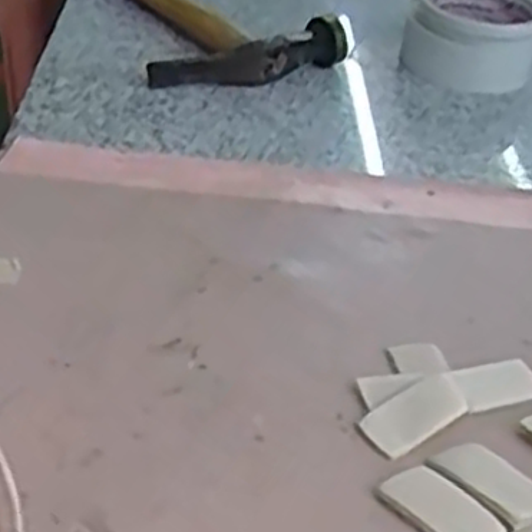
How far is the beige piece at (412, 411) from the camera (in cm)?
37.1
